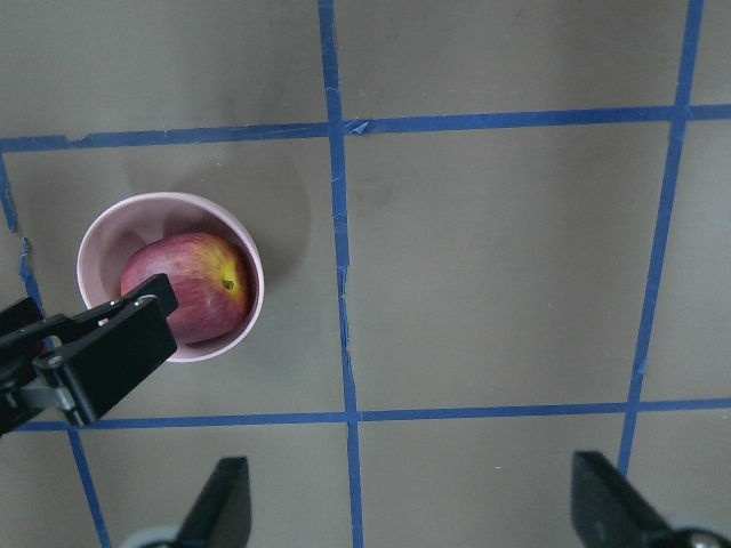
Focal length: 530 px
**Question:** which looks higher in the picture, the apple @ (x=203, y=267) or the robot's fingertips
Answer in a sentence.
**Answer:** The apple @ (x=203, y=267) is higher in the picture.

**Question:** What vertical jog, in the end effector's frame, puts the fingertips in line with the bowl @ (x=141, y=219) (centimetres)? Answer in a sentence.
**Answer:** The gripper's vertical error to the bowl @ (x=141, y=219), expressed in its own frame, is 7.5 cm up.

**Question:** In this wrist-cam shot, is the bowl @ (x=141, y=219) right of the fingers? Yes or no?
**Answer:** no

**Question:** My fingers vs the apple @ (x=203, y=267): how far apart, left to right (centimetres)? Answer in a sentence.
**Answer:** Lining my fingers up with the apple @ (x=203, y=267) takes a sideways move of 12.0 cm to the left.

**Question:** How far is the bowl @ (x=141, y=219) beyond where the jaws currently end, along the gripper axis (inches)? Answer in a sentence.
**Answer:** Projected onto the approach axis, the distance from the fingertips to the bowl @ (x=141, y=219) comes to 8.4 in.

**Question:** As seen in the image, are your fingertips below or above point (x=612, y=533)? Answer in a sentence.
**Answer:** The fingertips appear above point (x=612, y=533) in the image.

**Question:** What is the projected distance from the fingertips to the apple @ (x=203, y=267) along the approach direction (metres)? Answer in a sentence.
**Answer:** In the gripper's forward direction, the gap from the tips to the apple @ (x=203, y=267) measures 0.189 m.

